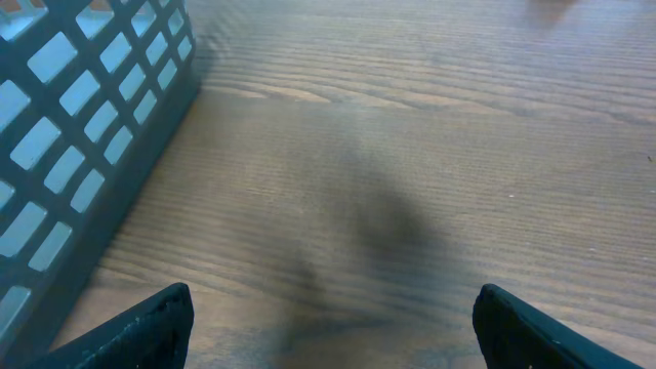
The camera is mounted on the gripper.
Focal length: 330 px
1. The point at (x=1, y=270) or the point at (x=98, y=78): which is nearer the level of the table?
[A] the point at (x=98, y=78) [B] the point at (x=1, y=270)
B
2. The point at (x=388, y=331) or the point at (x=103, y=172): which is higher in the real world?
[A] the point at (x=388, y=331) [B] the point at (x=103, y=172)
B
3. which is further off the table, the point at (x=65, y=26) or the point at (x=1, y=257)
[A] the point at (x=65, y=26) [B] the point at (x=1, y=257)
A
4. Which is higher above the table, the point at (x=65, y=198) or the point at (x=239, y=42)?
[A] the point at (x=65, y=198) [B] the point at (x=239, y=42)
A
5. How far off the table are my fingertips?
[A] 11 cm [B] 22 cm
A
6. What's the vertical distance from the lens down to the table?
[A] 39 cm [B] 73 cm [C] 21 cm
C
